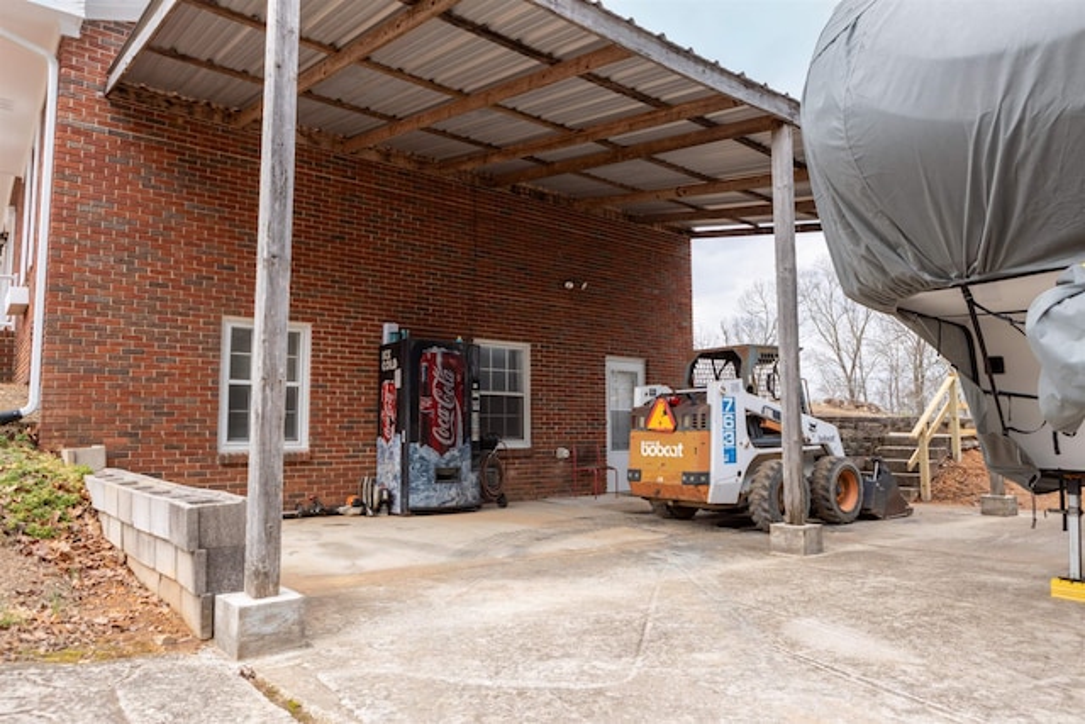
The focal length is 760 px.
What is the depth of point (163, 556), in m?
4.578
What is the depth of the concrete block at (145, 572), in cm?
490.2
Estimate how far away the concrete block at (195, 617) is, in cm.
416.8
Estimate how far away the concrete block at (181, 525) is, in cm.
416.4
